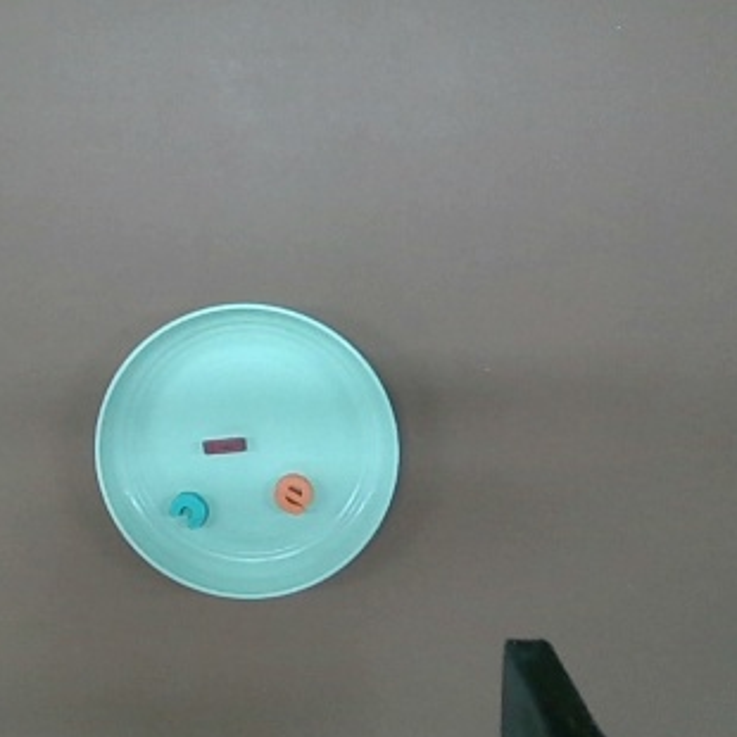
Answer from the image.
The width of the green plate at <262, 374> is 8 in.
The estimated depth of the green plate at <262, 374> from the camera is 24 in.
